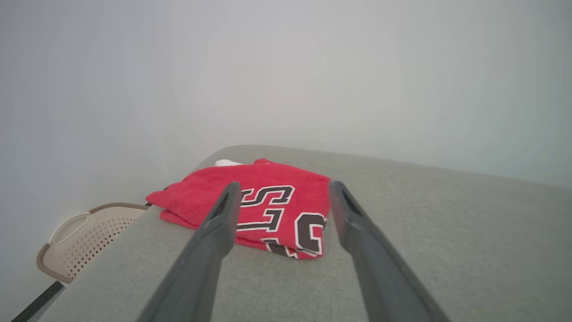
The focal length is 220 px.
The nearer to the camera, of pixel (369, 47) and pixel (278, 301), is pixel (278, 301).
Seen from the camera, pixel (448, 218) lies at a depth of 0.305 meters.
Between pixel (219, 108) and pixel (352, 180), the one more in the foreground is pixel (352, 180).
